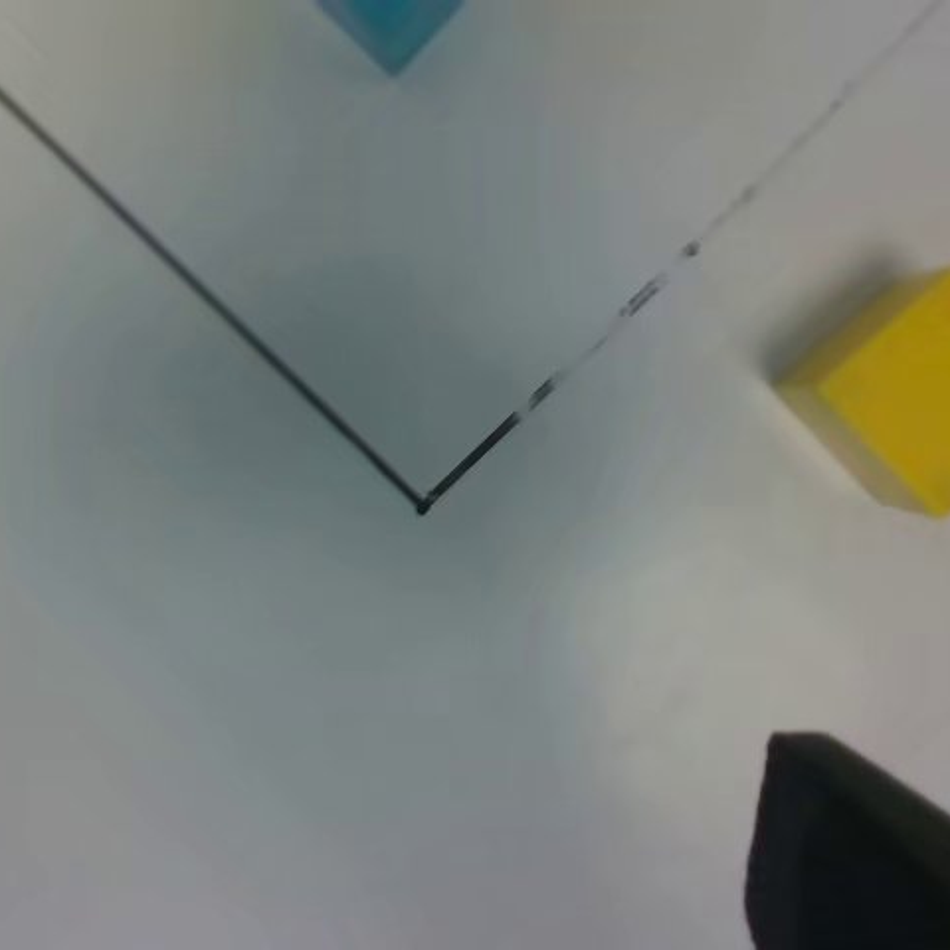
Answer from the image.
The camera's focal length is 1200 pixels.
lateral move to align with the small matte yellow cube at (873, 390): Right by 5 inches
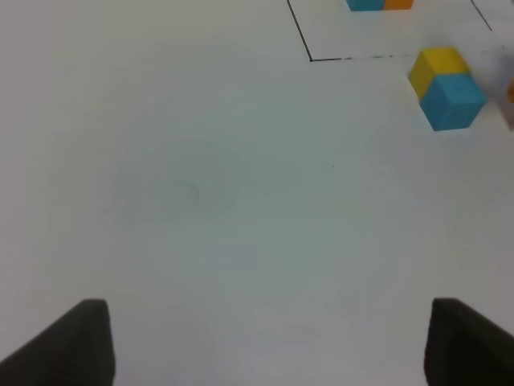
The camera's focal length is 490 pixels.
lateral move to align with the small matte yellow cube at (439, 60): Right by 7 inches
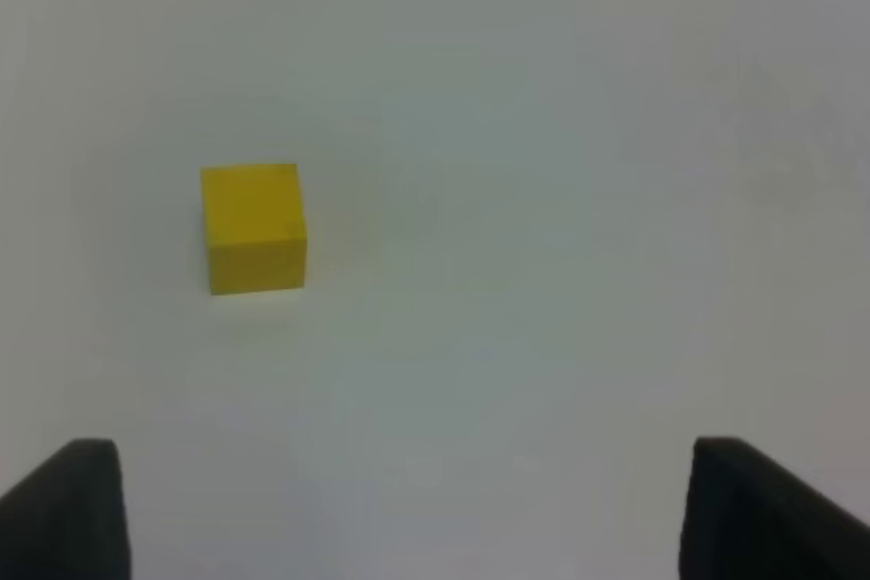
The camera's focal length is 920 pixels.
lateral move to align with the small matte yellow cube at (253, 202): Left by 2 inches
